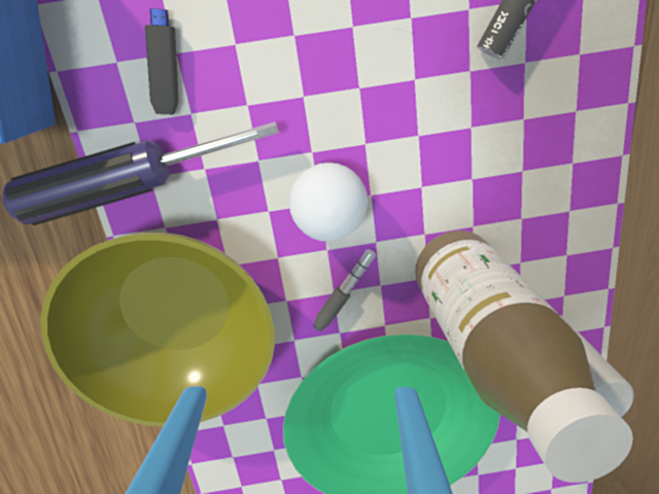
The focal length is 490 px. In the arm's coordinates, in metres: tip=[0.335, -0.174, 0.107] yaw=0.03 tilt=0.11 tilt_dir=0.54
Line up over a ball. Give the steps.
Ball: pixel (328, 202)
Where the gripper would land: (293, 223)
Error right in the picture ~ 0.017 m
Error up in the picture ~ 0.025 m
Picture right, in the arm's axes = (cos(yaw), sin(yaw)) = (cos(0.03), sin(0.03)) = (1.000, 0.030)
Picture up, in the arm's axes = (-sin(yaw), cos(yaw)) = (-0.030, 1.000)
Move = error right * picture right + error up * picture up = 0.017 * (1.000, 0.030) + 0.025 * (-0.030, 1.000) = (0.016, 0.026) m
New position = tip + move = (0.335, -0.174) + (0.016, 0.026) = (0.351, -0.148) m
Length of the move = sqrt(0.016**2 + 0.026**2) = 0.031 m
Lined up before the move (within 0.02 m)? 0.031 >= 0.02, so no
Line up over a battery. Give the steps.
Battery: pixel (505, 27)
Where the gripper would land: (293, 223)
Error right in the picture ~ 0.103 m
Error up in the picture ~ 0.099 m
Picture right, in the arm's axes = (cos(yaw), sin(yaw)) = (cos(0.03), sin(0.03)) = (1.000, 0.030)
Picture up, in the arm's axes = (-sin(yaw), cos(yaw)) = (-0.030, 1.000)
Move = error right * picture right + error up * picture up = 0.103 * (1.000, 0.030) + 0.099 * (-0.030, 1.000) = (0.100, 0.102) m
New position = tip + move = (0.335, -0.174) + (0.100, 0.102) = (0.435, -0.072) m
Length of the move = sqrt(0.100**2 + 0.102**2) = 0.143 m
Lined up before the move (within 0.02 m)? 0.143 >= 0.02, so no
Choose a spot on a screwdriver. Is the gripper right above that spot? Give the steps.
Screwdriver: pixel (104, 177)
Where the gripper would land: (293, 223)
Error right in the picture ~ -0.088 m
Error up in the picture ~ 0.036 m
Picture right, in the arm's axes = (cos(yaw), sin(yaw)) = (cos(0.03), sin(0.03)) = (1.000, 0.030)
Picture up, in the arm's axes = (-sin(yaw), cos(yaw)) = (-0.030, 1.000)
Move = error right * picture right + error up * picture up = -0.088 * (1.000, 0.030) + 0.036 * (-0.030, 1.000) = (-0.089, 0.033) m
New position = tip + move = (0.335, -0.174) + (-0.089, 0.033) = (0.246, -0.141) m
Length of the move = sqrt((-0.089)**2 + 0.033**2) = 0.095 m
Lined up (within 0.02 m)? 0.095 >= 0.02, so no
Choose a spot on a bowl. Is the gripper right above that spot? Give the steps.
Bowl: pixel (157, 326)
Where the gripper would land: (293, 223)
Error right in the picture ~ -0.083 m
Error up in the picture ~ -0.061 m
Picture right, in the arm's axes = (cos(yaw), sin(yaw)) = (cos(0.03), sin(0.03)) = (1.000, 0.030)
Picture up, in the arm's axes = (-sin(yaw), cos(yaw)) = (-0.030, 1.000)
Move = error right * picture right + error up * picture up = -0.083 * (1.000, 0.030) + (-0.061) * (-0.030, 1.000) = (-0.081, -0.063) m
New position = tip + move = (0.335, -0.174) + (-0.081, -0.063) = (0.254, -0.237) m
Length of the move = sqrt((-0.081)**2 + (-0.063)**2) = 0.103 m
Lined up (within 0.02 m)? 0.103 >= 0.02, so no
